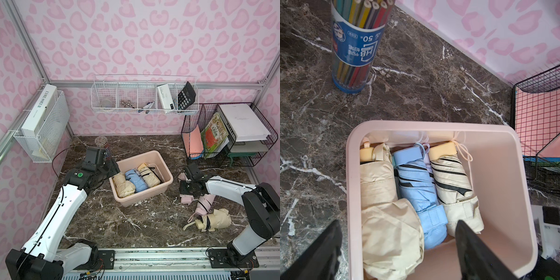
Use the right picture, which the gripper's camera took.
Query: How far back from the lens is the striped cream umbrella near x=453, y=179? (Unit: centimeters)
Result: Approximately 29.4 centimeters
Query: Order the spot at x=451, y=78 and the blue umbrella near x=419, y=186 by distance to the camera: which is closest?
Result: The blue umbrella near x=419, y=186
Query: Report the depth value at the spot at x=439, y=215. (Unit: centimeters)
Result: Approximately 26.2 centimeters
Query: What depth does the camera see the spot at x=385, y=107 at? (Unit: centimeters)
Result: Approximately 33.8 centimeters
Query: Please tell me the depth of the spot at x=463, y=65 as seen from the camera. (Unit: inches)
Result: Approximately 19.0 inches
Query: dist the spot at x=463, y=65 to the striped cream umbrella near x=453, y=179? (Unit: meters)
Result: Approximately 0.335 meters
